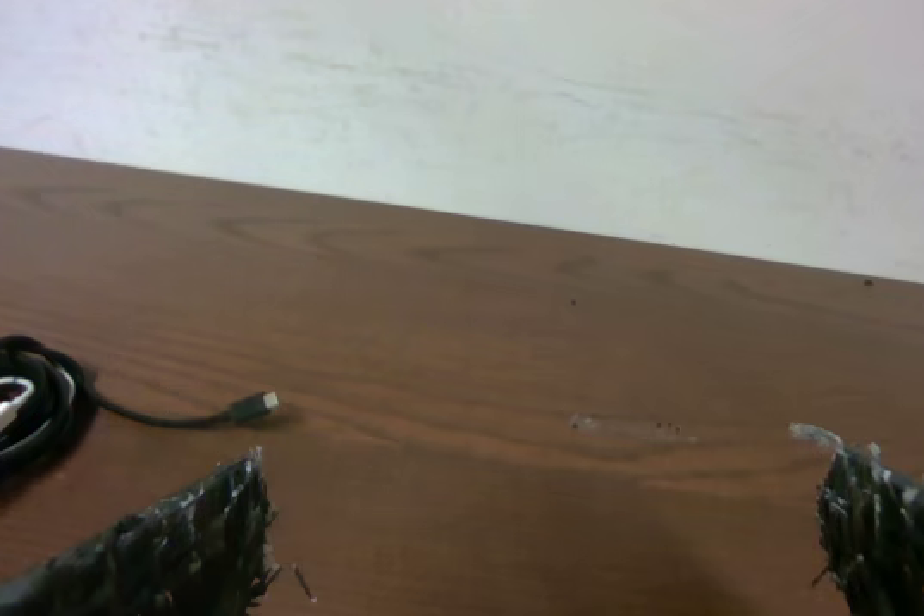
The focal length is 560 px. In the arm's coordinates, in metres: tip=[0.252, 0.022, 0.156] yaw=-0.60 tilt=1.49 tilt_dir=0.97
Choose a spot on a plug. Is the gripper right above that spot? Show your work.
Plug: pixel (258, 406)
Spot straight below the gripper: below the picture
Error right in the picture ≈ -0.143 m
Error up in the picture ≈ 0.180 m
Picture right, in the arm's axes = (cos(yaw), sin(yaw)) = (cos(-0.60), sin(-0.60)) = (0.825, -0.565)
Picture up, in the arm's axes = (-sin(yaw), cos(yaw)) = (0.565, 0.825)
Move = error right × picture right + error up × picture up = -0.143 × (0.825, -0.565) + 0.180 × (0.565, 0.825) = (-0.016, 0.229) m
Goal = tip + move = (0.252, 0.022) + (-0.016, 0.229) = (0.236, 0.251) m
Length of the move = √((-0.016)² + 0.229²) = 0.230 m
Lined up (within 0.02 m)? 0.230 ≥ 0.02, so no
